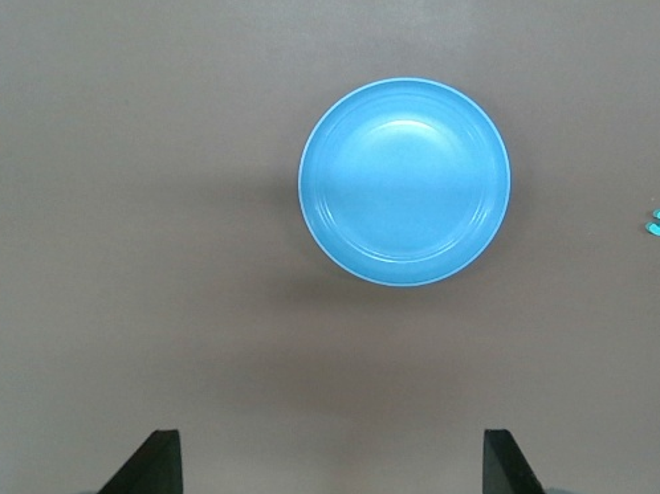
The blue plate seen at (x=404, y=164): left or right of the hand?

My answer: right.

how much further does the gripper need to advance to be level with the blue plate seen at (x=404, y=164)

Estimated 34.0 cm.

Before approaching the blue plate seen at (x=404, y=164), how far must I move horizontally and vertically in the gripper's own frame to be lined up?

It's 4.7 cm right and 11.1 cm up in the gripper's frame.

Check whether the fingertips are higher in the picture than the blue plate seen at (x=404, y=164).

No.

